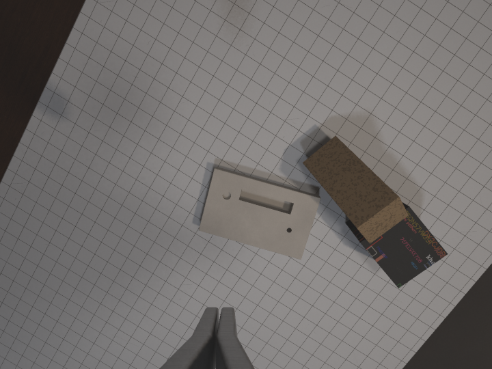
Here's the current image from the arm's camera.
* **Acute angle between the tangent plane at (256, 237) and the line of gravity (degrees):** 90
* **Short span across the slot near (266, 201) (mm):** 12
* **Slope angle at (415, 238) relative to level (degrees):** 0
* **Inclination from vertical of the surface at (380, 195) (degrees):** 42
